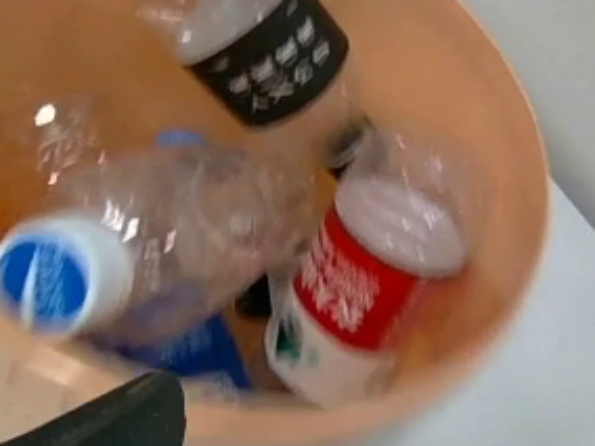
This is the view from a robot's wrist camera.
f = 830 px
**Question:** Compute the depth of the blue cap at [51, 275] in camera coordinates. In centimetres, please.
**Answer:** That's 21 centimetres.

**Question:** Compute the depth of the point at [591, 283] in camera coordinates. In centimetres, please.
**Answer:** That's 63 centimetres.

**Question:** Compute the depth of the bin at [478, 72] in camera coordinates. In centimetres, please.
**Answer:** That's 35 centimetres.

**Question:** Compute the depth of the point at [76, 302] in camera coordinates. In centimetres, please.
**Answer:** That's 21 centimetres.

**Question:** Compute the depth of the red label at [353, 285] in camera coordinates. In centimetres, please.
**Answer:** That's 33 centimetres.

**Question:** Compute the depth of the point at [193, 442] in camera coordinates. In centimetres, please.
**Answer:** That's 23 centimetres.

